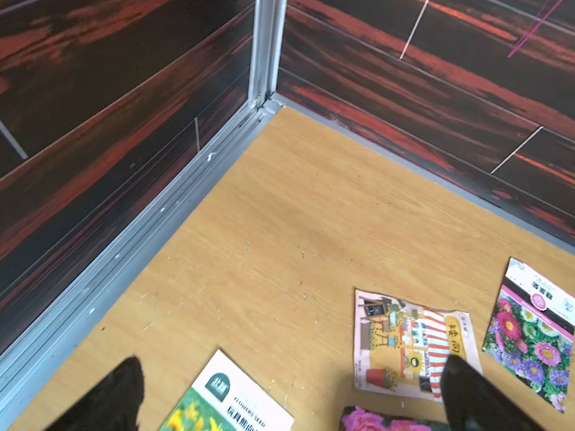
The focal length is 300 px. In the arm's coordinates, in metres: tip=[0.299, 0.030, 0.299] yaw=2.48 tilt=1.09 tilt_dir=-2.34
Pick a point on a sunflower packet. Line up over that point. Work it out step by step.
Sunflower packet: at (218, 420)
Spot straight below the gripper: (235, 411)
Error right in the picture: about -0.019 m
Error up in the picture: about -0.008 m
Picture right, in the arm's axes = (cos(yaw), sin(yaw)) = (cos(2.48), sin(2.48)) = (-0.789, 0.614)
Picture up, in the arm's axes = (-sin(yaw), cos(yaw)) = (-0.614, -0.789)
Move = error right * picture right + error up * picture up = -0.019 * (-0.789, 0.614) + (-0.008) * (-0.614, -0.789) = (0.020, -0.005) m
New position = tip + move = (0.299, 0.030) + (0.020, -0.005) = (0.319, 0.025) m
Length of the move = sqrt(0.020^2 + (-0.005)^2) = 0.021 m
Lined up to begin with (within 0.02 m)? 0.021 >= 0.02, so no
